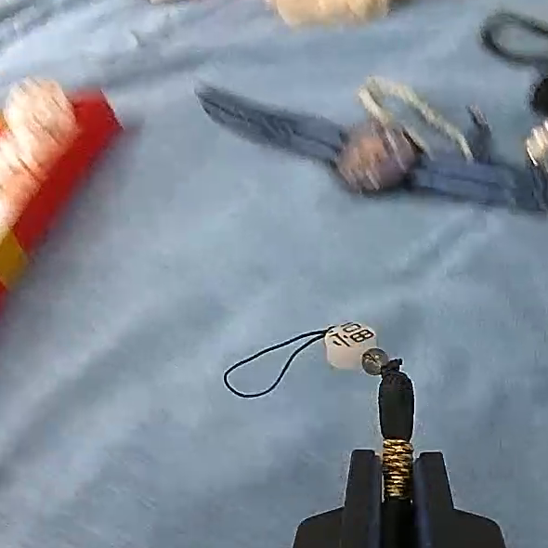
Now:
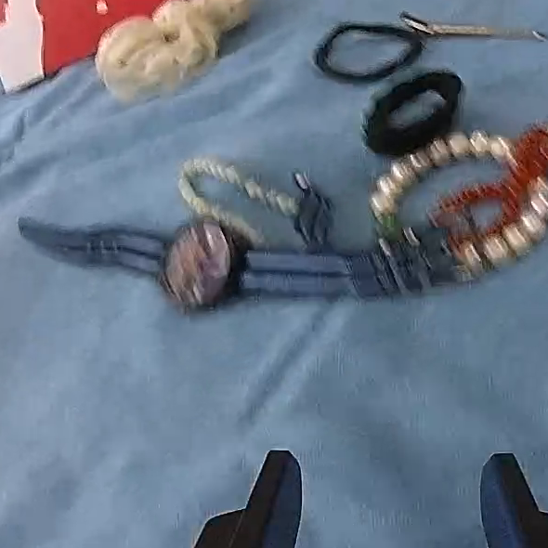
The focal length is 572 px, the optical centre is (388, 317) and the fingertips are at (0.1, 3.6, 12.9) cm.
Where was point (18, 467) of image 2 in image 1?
[155, 293]
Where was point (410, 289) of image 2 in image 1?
out of view
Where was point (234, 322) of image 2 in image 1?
[399, 207]
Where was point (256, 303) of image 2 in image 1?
[420, 197]
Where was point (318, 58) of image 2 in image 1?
[484, 33]
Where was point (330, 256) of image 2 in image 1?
[498, 171]
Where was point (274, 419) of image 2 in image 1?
[434, 278]
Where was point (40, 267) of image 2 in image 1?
[200, 139]
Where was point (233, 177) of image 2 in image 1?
[411, 99]
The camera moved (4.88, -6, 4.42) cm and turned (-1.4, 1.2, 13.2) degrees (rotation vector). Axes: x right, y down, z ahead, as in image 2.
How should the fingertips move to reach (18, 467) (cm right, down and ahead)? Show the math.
In image 1: (155, 293)
Lens distortion: too large to triangulate
Depth ≈ 21.0 cm
Right of the camera ≈ -16.6 cm
Down from the camera ≈ 6.7 cm
From the fingertips = (right, down, depth) − fingertips = (-16.6, 6.7, 21.0) − (0.1, 3.6, 12.9) = (-16.7, 3.1, 8.1) cm
Between the fingers? no
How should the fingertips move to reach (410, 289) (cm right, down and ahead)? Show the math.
In image 1: out of view, so can't triangulate
Depth ≈ 20.7 cm
Right of the camera = (x − centre x) × depth ÷ focal length = (410 − 388) × 20.7 ÷ 572 = 0.8 cm
Down from the camera = (y − centre y) × depth ÷ focal length = (289 − 317) × 20.7 ÷ 572 = -1.0 cm
From the fingertips = (right, down, depth) − fingertips = (0.8, -1.0, 20.7) − (0.1, 3.6, 12.9) = (0.7, -4.6, 7.8) cm
Between the fingers? no
